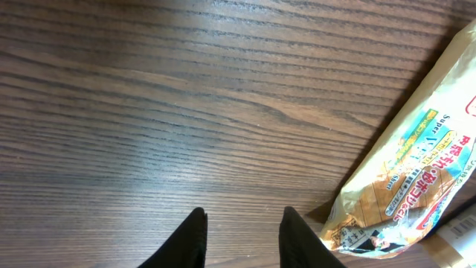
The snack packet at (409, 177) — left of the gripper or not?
Nope.
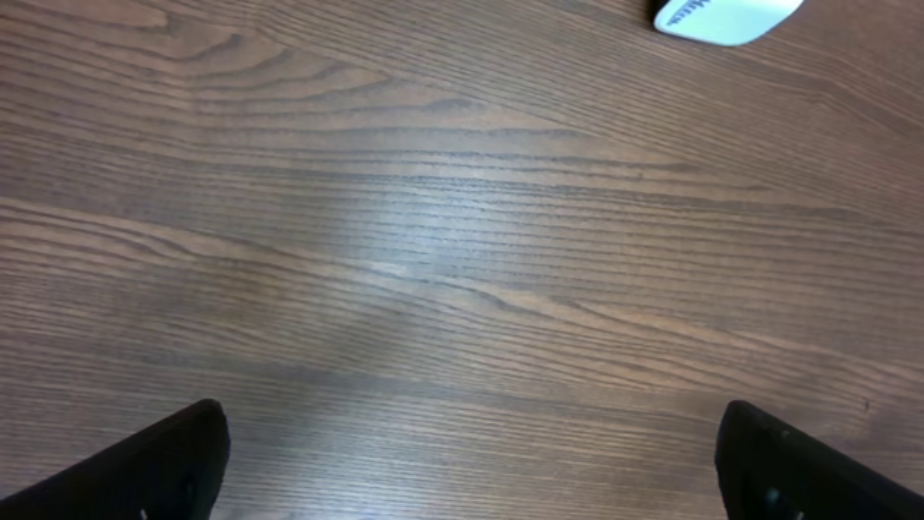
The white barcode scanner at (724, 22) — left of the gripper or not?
Nope.
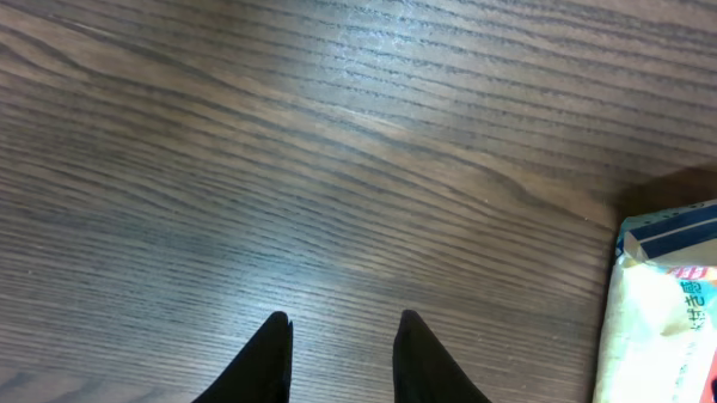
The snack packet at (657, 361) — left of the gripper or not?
Nope.
